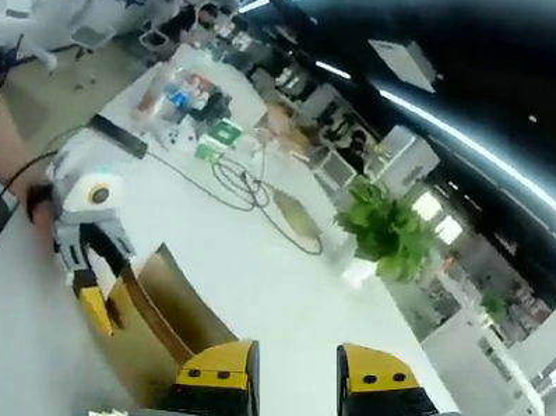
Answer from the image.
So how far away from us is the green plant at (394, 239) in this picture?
32.0 inches from the camera.

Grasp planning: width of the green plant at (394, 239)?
8.0 inches, roughly.

